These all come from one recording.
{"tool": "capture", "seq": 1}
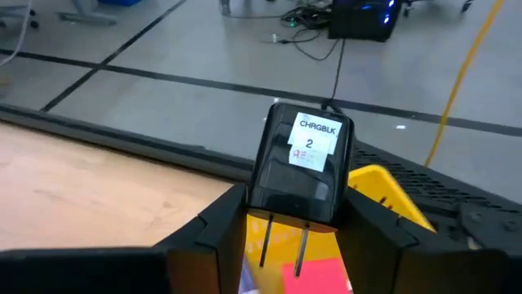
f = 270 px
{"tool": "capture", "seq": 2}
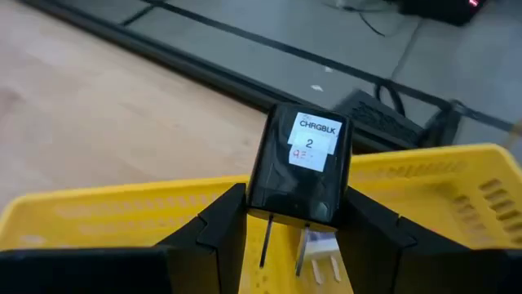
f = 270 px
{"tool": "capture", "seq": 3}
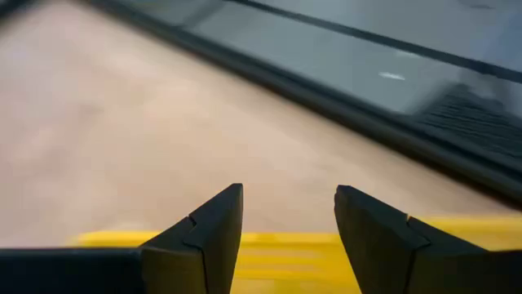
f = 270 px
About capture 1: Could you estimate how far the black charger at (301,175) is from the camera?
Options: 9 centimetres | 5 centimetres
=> 9 centimetres
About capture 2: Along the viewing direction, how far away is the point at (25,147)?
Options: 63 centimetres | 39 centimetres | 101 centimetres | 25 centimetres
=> 25 centimetres
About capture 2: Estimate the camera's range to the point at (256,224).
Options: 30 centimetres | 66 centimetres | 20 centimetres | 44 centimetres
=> 20 centimetres
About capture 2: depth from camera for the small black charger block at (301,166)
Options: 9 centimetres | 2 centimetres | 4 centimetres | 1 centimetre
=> 9 centimetres
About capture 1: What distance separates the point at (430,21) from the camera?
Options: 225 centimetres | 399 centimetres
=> 225 centimetres
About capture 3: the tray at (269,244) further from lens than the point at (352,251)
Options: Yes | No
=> Yes
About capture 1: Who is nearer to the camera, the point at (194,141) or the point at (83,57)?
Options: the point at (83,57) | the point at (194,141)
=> the point at (194,141)
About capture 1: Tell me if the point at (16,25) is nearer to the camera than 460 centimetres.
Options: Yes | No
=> Yes
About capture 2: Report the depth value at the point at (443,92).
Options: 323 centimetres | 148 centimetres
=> 148 centimetres
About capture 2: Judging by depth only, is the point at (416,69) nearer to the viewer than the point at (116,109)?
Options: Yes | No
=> No
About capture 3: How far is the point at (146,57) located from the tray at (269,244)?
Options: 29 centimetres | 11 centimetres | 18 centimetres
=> 29 centimetres
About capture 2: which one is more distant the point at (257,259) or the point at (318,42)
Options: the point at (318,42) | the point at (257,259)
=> the point at (318,42)
